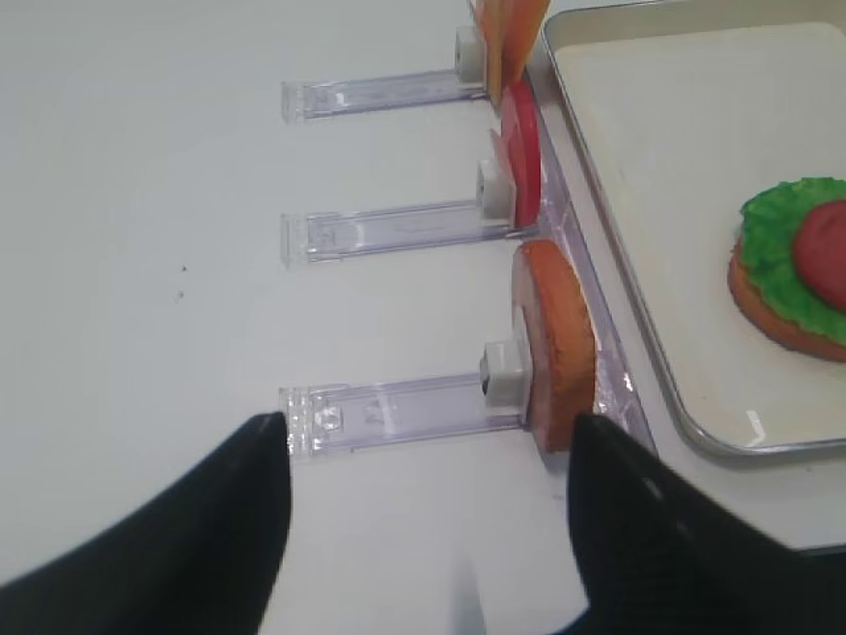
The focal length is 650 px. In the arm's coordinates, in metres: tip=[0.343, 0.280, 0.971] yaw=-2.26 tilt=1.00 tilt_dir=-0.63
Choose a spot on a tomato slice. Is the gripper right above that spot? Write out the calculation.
Tomato slice: at (821, 237)
Where the gripper would land: (463, 623)
Offset right in the picture: about 0.204 m
Offset up in the picture: about 0.182 m
Picture right, in the arm's axes = (cos(yaw), sin(yaw)) = (cos(-2.26), sin(-2.26)) = (-0.636, -0.772)
Picture up, in the arm's axes = (-sin(yaw), cos(yaw)) = (0.772, -0.636)
Move = offset right * picture right + offset up * picture up = 0.204 * (-0.636, -0.772) + 0.182 * (0.772, -0.636) = (0.011, -0.273) m
Goal = tip + move = (0.343, 0.280) + (0.011, -0.273) = (0.354, 0.007) m
Length of the move = sqrt(0.011^2 + (-0.273)^2) = 0.273 m
Lined up (within 0.02 m)? 0.273 >= 0.02, so no
